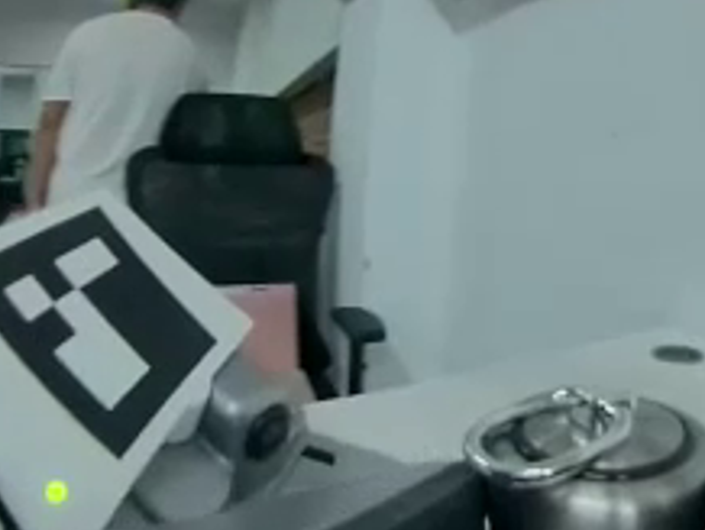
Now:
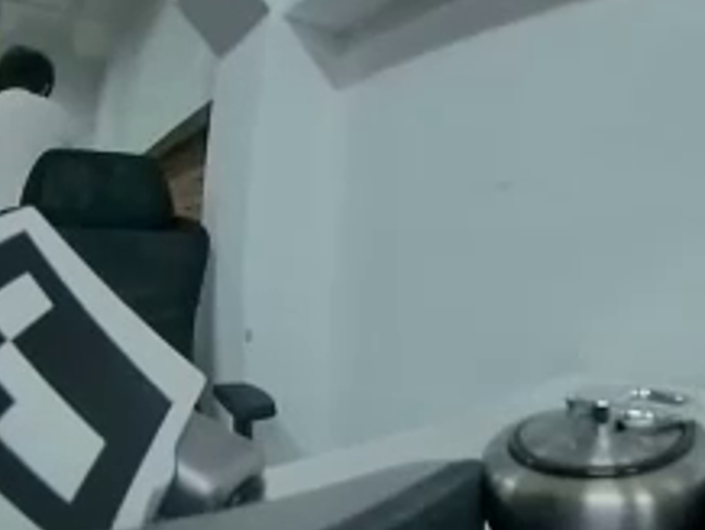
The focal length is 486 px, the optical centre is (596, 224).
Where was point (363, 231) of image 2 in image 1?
[477, 172]
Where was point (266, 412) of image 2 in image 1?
[377, 336]
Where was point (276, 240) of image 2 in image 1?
[395, 178]
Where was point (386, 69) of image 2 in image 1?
[501, 15]
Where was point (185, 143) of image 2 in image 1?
[315, 85]
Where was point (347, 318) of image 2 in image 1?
[459, 254]
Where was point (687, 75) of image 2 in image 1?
out of view
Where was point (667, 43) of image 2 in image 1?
out of view
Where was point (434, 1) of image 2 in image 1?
out of view
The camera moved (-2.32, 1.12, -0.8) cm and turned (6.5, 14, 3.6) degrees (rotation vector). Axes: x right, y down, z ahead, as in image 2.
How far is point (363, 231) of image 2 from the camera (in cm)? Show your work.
Same point in image 1: (477, 172)
Lens distortion: too large to triangulate
Estimated depth: about 99.5 cm
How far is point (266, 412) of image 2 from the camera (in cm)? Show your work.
Same point in image 1: (377, 336)
Lens distortion: too large to triangulate
Estimated depth: about 78.6 cm
